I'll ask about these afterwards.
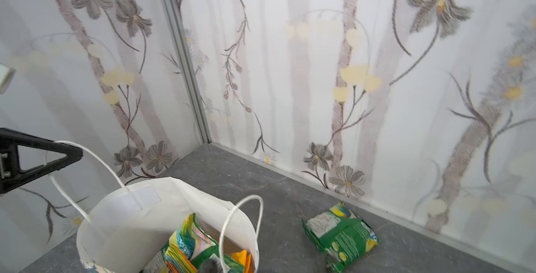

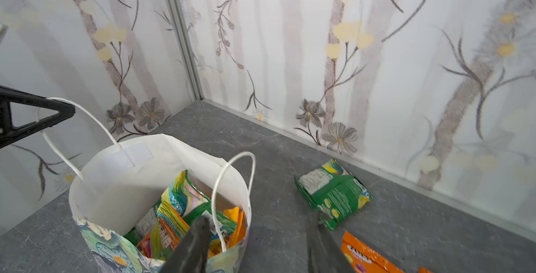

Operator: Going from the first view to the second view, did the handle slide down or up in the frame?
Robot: Up.
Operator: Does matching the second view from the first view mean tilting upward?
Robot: No.
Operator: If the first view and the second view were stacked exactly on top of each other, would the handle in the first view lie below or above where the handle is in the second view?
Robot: Below.
